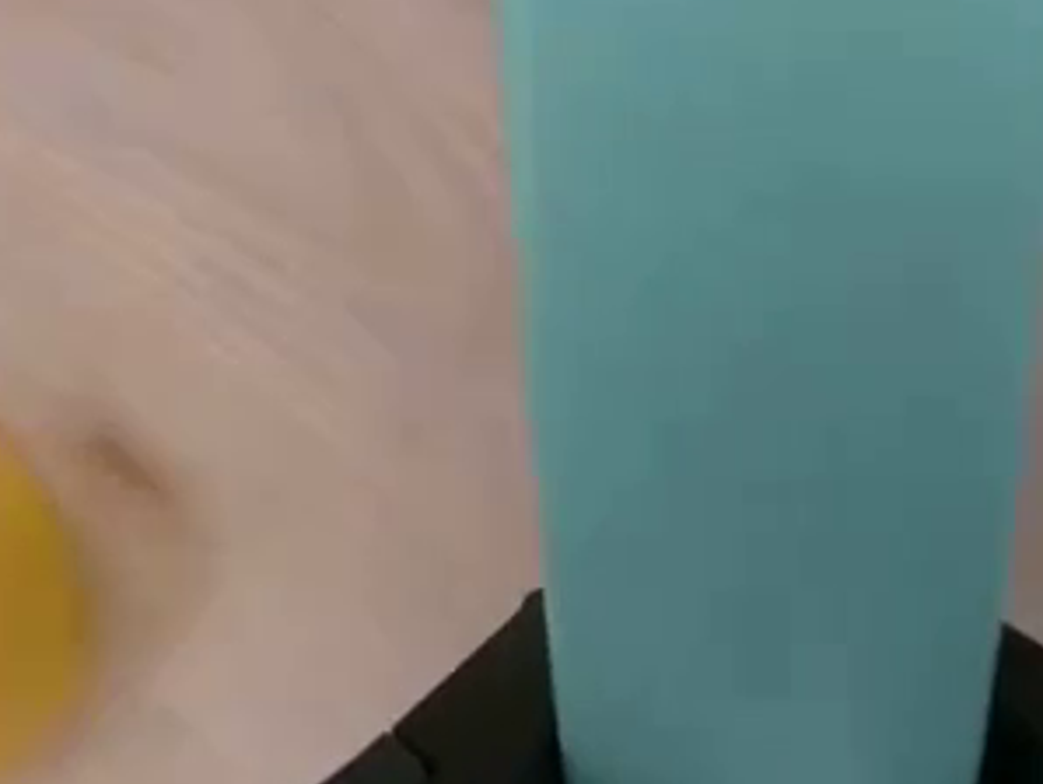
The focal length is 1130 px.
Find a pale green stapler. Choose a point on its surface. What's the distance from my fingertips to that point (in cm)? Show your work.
Where the fingertips would meet: at (734, 627), depth ≈ 10.9 cm
Pale green stapler: at (782, 330), depth ≈ 6.5 cm
Ahead = object depth - fingertip depth = 6.5 - 10.9 = -4.4 cm
Right of the fingertips ≈ -0.2 cm
Down from the fingertips ≈ -2.5 cm
Total distance = √(ahead² + right² + down²) = √((-4.4)² + (-0.2)² + (-2.5)²) = 5.1 cm
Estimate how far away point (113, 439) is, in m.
0.17
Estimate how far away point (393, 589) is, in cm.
15.8
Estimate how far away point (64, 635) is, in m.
0.16
